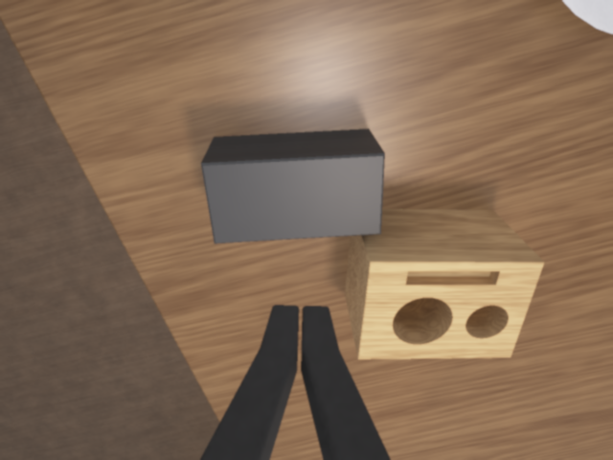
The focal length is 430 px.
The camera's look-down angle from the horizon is 61°.
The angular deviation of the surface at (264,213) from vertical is 90°.
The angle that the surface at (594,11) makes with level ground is 27°.
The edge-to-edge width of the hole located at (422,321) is 39 mm.
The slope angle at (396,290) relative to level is 0°.
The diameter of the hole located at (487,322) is 28 mm.
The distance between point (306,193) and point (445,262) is 91 mm.
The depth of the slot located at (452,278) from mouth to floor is 9 mm.
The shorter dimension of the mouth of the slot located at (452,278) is 10 mm.
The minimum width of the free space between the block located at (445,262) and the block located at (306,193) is 7 mm.
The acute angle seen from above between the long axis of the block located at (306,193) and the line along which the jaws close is 4°.
